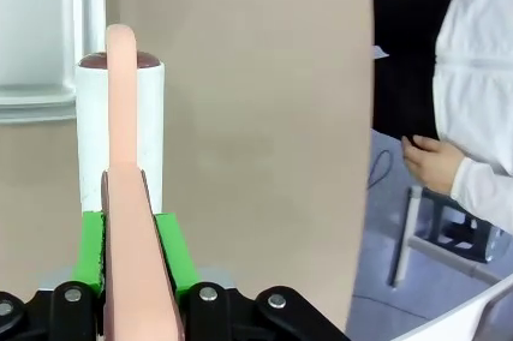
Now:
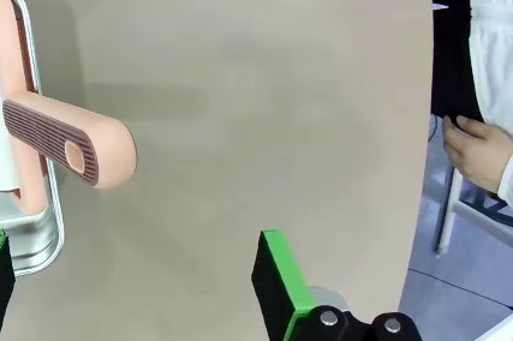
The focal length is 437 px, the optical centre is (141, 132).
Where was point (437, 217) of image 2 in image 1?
[393, 252]
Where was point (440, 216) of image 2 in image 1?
[395, 251]
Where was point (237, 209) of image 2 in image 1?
[220, 118]
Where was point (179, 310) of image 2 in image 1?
[171, 206]
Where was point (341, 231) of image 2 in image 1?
[303, 156]
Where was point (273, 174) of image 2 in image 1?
[248, 94]
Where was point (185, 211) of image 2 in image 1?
[181, 112]
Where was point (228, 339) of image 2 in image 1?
[210, 245]
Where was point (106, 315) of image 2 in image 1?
hidden
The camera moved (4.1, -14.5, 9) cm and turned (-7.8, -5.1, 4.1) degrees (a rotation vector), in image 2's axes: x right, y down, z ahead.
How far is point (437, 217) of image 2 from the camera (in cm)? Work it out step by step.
Match in image 1: (393, 252)
Lens distortion: too large to triangulate
Estimated depth ~ 154.6 cm
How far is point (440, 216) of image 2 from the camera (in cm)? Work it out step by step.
Match in image 1: (395, 251)
Lens distortion: too large to triangulate
Estimated depth ~ 154.4 cm
